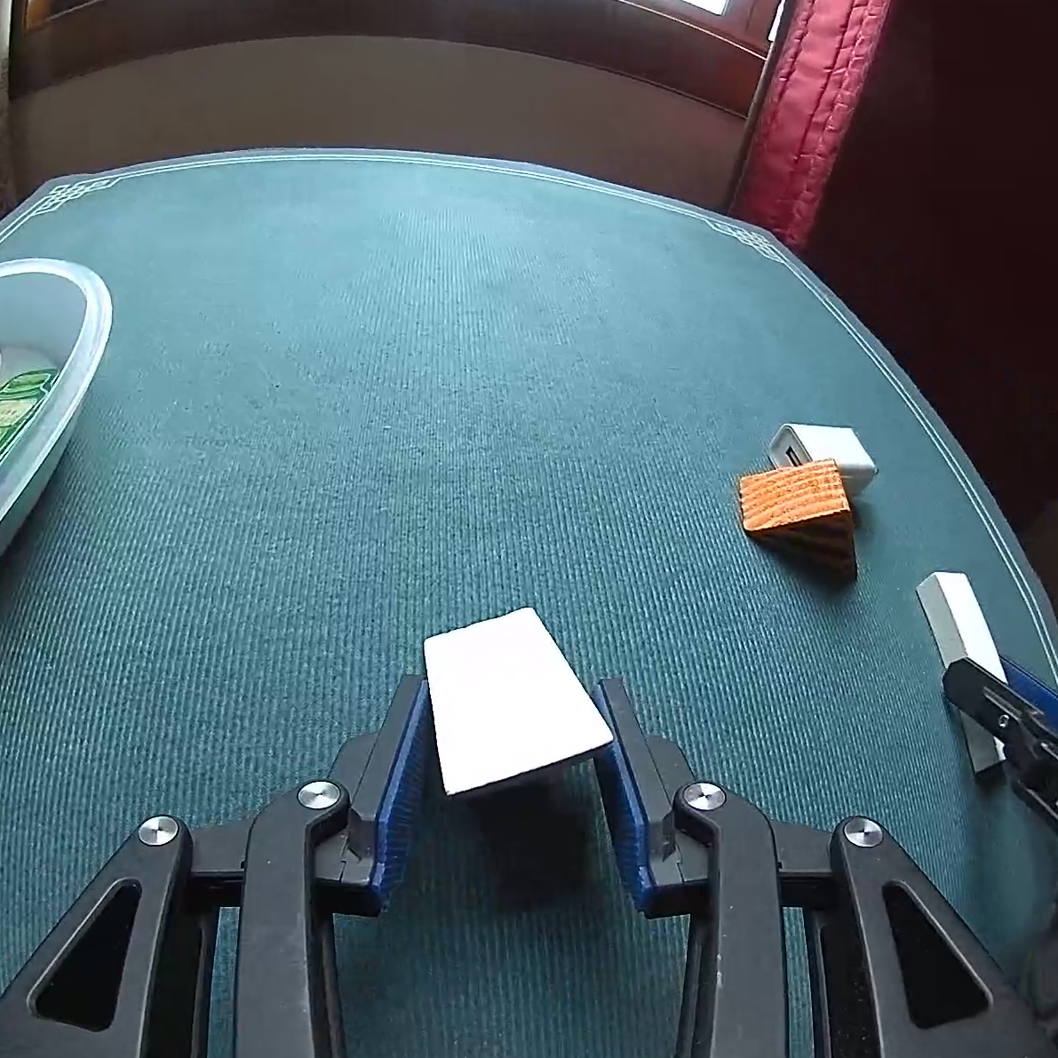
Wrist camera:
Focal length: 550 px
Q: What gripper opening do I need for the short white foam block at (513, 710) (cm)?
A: Close to 3.0 cm.
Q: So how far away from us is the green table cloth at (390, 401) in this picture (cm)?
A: I'd say 18.9 cm.
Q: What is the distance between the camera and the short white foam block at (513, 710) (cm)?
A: It's roughly 10.3 cm from the lens.
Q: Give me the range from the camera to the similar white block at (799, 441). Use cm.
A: Maybe 20.1 cm.
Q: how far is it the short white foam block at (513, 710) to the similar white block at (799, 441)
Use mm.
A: That's roughly 173 mm.
